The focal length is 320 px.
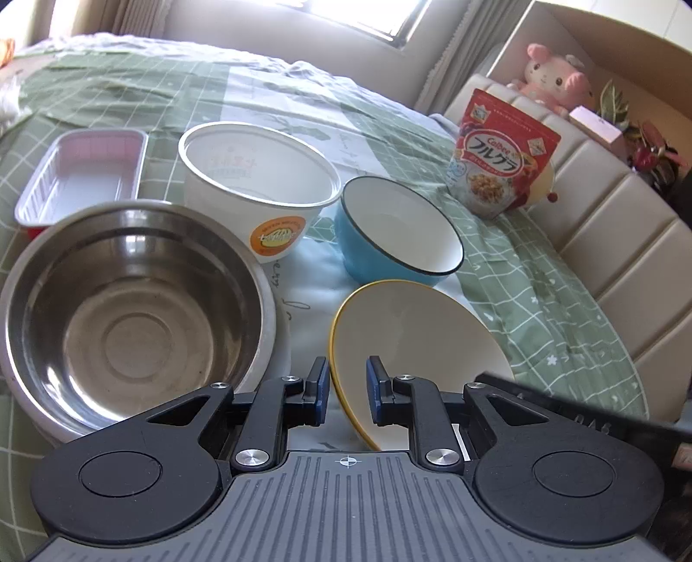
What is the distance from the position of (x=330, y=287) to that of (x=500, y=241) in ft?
1.266

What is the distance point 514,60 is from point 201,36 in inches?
71.62

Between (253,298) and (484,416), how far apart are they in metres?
0.153

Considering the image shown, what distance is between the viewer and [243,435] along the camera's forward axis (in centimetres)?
6.8

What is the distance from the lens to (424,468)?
5.8cm

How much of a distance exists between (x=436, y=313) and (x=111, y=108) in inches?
21.65

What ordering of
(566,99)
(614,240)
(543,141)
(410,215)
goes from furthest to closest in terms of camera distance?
(566,99)
(614,240)
(543,141)
(410,215)

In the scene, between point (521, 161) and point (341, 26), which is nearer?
point (521, 161)

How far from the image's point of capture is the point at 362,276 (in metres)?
0.302

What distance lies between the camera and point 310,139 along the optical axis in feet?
1.740

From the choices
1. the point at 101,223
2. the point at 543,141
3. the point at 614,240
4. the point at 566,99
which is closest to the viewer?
the point at 101,223

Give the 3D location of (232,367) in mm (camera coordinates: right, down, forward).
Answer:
(-72, 52, 192)

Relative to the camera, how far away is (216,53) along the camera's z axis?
0.833 meters

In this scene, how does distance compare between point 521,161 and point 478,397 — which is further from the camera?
point 521,161

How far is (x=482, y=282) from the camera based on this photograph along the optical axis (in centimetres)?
43.8

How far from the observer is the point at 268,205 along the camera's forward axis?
0.212 m

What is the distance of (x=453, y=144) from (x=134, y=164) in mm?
1062

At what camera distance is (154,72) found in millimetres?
520

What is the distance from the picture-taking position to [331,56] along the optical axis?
5.742 ft

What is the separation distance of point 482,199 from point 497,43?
6.210ft

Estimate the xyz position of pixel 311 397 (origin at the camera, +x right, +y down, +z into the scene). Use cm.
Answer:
(-1.1, 3.6, 9.9)

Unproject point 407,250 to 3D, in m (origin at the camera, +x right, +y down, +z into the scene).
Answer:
(0.063, -0.036, 0.333)

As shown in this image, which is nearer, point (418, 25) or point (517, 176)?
point (517, 176)
